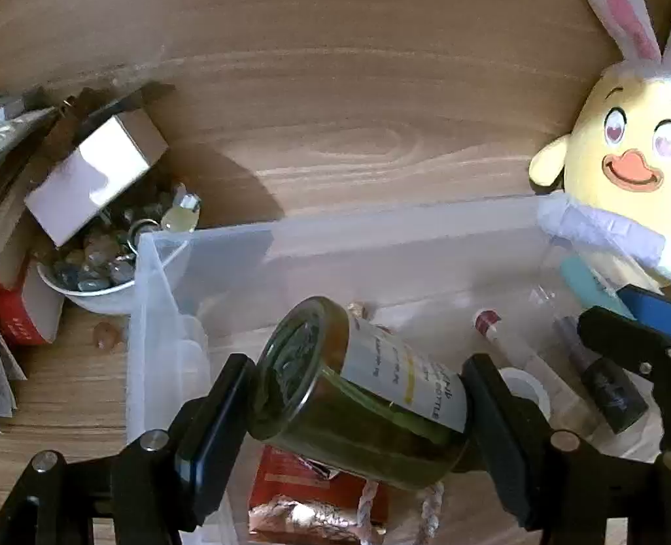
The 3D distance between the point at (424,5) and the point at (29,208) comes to 266 mm.
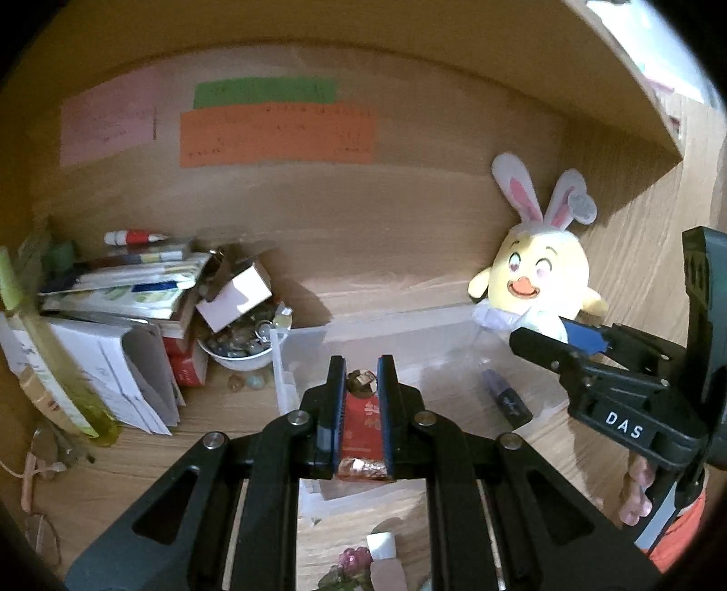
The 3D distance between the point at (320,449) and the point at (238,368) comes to 227 mm.
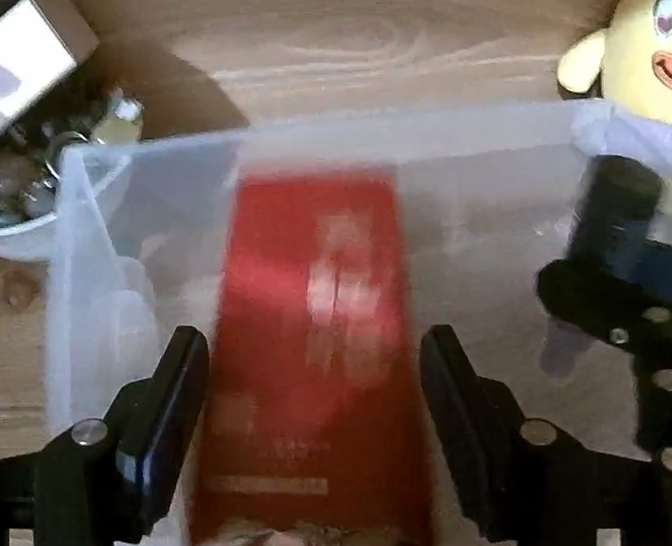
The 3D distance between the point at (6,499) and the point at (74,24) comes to 193 mm.
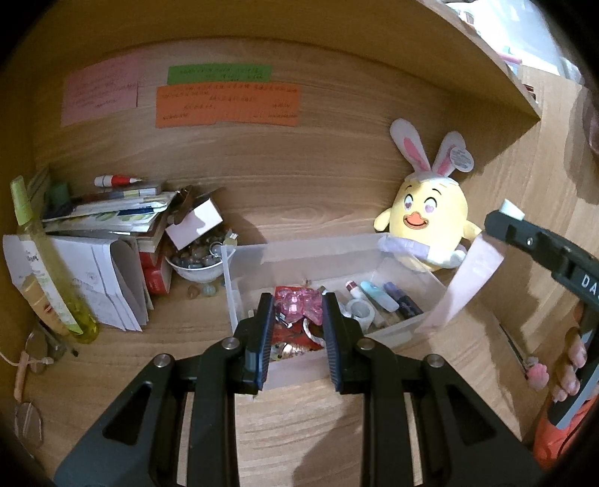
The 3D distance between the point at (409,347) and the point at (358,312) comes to 89 mm.
